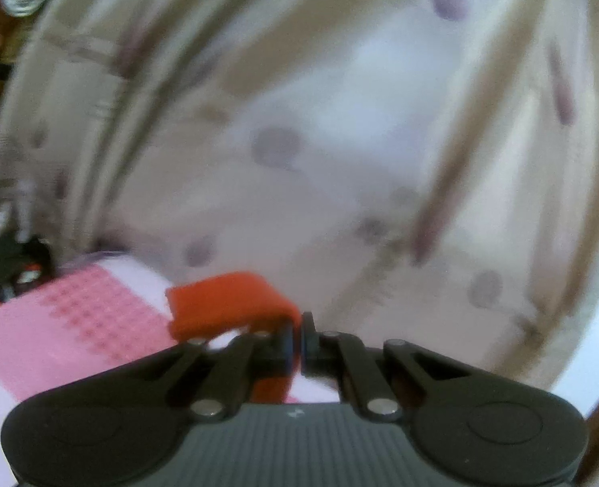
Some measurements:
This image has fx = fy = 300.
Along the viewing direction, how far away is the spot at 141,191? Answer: 46.2 centimeters
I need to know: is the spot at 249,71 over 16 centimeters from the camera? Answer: yes
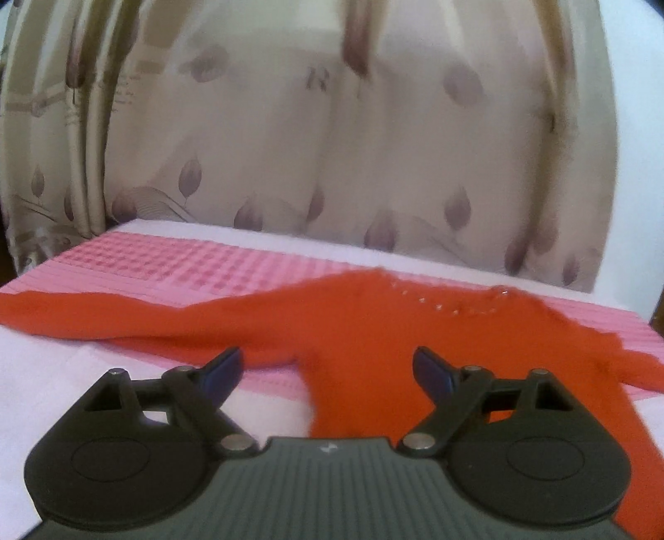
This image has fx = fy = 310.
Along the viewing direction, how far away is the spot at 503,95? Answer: 41.9 centimeters
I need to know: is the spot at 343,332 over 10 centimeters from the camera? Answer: yes
